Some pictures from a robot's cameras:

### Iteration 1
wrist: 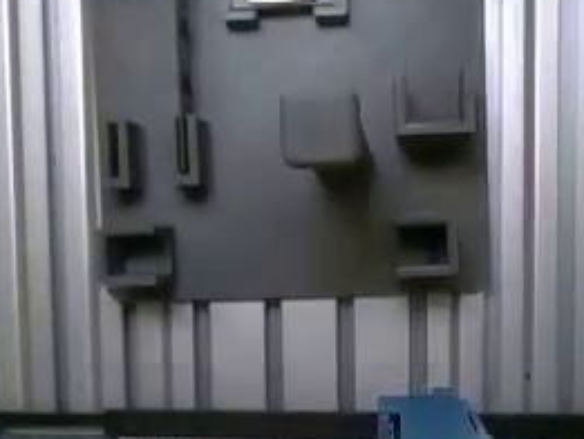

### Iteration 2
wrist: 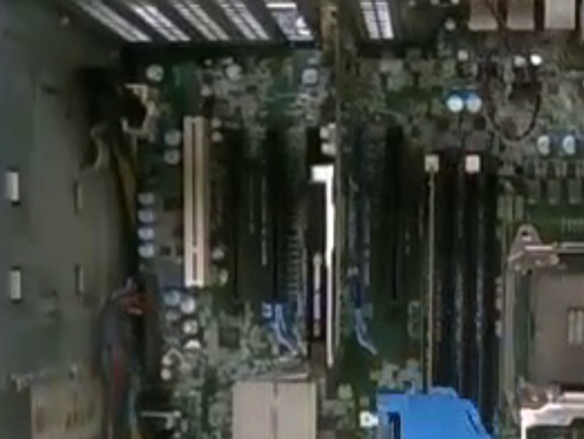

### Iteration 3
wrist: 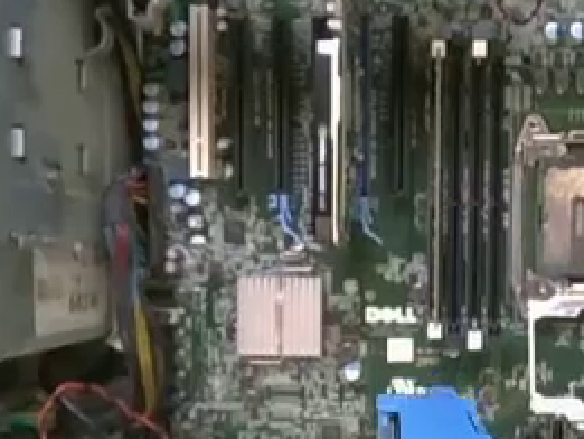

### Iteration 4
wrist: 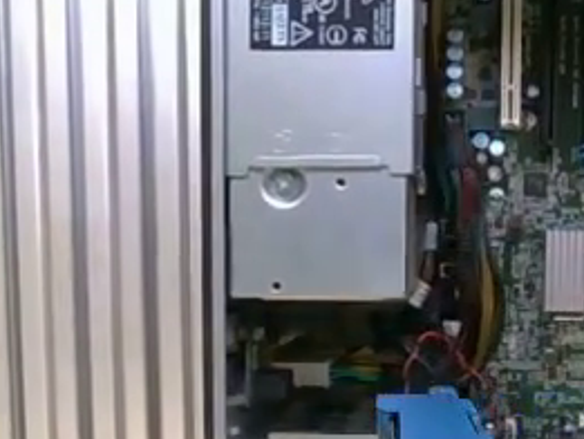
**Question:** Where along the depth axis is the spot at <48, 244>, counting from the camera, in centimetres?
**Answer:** 51.8

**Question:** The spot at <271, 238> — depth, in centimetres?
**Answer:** 32.4

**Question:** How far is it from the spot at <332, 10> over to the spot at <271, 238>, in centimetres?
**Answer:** 8.3

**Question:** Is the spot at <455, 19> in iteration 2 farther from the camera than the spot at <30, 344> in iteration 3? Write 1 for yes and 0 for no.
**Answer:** 1

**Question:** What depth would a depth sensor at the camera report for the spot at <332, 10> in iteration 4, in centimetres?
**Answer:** 32.3

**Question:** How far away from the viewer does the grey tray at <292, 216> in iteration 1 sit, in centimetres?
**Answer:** 47.4

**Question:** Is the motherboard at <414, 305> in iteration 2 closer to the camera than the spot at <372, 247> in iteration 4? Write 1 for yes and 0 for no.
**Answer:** 0

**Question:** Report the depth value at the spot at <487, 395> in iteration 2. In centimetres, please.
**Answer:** 44.8

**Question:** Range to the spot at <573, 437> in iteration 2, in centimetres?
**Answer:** 44.3

